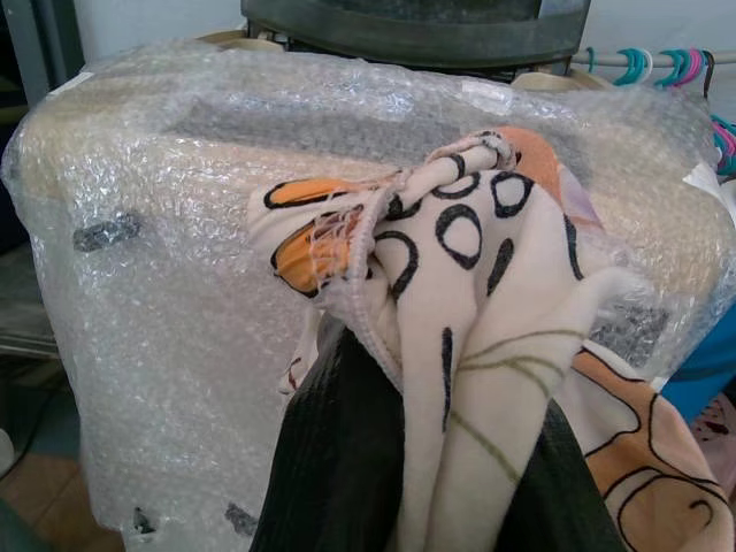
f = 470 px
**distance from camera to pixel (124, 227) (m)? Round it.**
about 0.32 m

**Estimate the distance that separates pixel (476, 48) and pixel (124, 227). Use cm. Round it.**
about 46 cm

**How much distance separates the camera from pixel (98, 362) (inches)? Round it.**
about 14 in

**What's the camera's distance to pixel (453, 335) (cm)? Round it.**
about 6 cm

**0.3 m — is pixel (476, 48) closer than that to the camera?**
no

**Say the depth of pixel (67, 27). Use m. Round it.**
about 0.81 m

